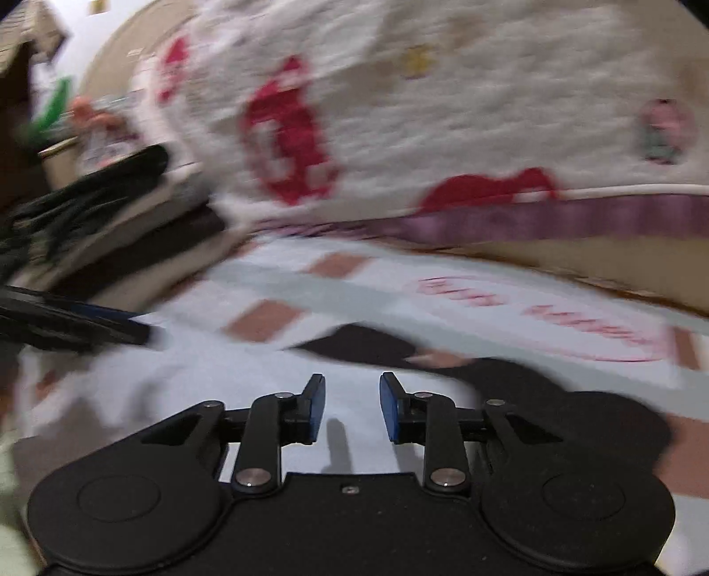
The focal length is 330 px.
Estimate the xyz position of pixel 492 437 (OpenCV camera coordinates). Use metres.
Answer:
(0.036, 0.034, 0.073)

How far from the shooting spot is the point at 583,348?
0.769 feet

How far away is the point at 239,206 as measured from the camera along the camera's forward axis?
22.33 inches

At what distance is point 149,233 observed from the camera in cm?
39.6

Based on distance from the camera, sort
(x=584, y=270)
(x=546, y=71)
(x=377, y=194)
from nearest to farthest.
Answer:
1. (x=546, y=71)
2. (x=584, y=270)
3. (x=377, y=194)

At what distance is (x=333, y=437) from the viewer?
21.0 cm

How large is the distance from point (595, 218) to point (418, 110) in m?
0.242

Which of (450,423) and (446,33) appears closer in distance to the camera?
(450,423)

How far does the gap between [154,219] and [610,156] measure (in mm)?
571

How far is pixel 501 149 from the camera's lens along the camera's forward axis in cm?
31.1

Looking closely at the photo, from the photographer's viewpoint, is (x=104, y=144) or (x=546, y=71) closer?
(x=546, y=71)

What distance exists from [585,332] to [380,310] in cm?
20.6

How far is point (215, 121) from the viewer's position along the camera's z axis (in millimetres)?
565

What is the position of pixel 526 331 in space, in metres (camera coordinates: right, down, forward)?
(0.159, 0.025, 0.267)

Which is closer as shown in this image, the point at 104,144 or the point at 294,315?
the point at 294,315

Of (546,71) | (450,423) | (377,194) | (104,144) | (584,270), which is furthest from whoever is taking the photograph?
(104,144)

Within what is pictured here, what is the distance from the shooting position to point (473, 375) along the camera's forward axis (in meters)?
0.237

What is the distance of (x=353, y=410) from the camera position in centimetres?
22.8

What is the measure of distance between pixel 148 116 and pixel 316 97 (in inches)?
24.82

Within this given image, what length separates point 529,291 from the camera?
31.7 centimetres

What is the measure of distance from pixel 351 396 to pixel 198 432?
0.587ft

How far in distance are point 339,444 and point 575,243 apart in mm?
331

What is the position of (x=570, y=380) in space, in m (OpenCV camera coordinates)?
(0.172, 0.060, 0.210)
